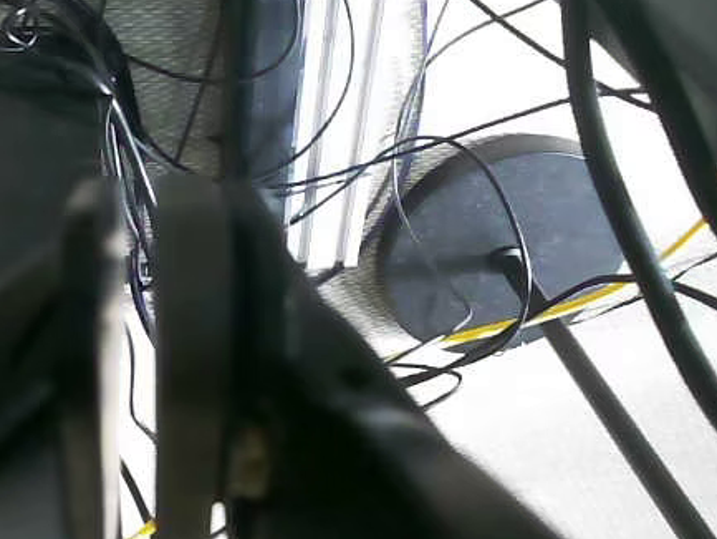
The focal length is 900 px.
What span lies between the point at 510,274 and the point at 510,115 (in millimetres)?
151

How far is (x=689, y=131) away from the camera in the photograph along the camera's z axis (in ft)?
0.713

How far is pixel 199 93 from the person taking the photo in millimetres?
677

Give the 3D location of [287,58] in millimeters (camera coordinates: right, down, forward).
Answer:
(-52, -147, 637)

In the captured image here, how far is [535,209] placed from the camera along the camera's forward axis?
0.806m

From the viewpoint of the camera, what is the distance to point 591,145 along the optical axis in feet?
0.844

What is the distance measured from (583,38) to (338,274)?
53.3cm

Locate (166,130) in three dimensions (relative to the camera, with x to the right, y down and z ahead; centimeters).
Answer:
(-15.1, -10.9, 69.3)

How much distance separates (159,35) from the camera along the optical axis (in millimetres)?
646

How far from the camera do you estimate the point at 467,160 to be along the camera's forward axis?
763 millimetres

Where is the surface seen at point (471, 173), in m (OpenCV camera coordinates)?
(0.085, -0.078, 0.772)

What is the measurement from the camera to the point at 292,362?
0.287ft

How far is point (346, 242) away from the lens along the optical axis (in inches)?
30.28

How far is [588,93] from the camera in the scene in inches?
10.23
